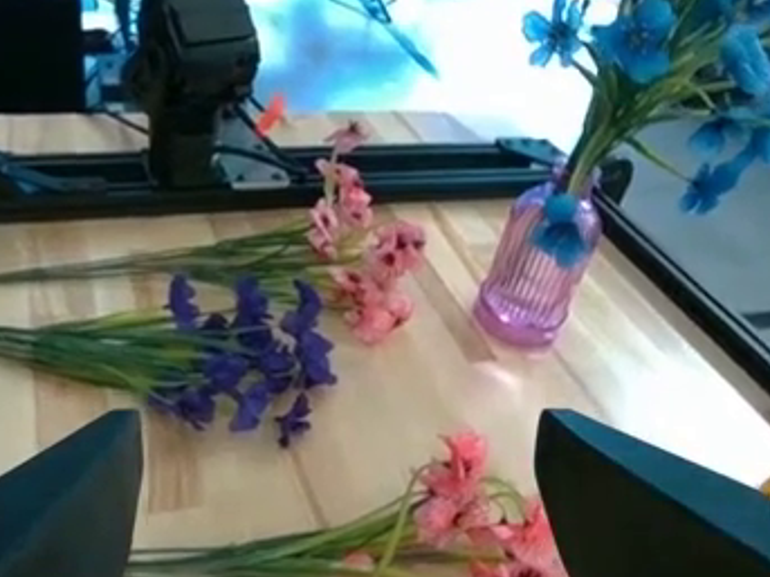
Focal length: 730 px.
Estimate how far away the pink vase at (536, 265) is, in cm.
48.9
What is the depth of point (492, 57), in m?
3.365
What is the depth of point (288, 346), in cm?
45.5
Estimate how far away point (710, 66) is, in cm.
34.6
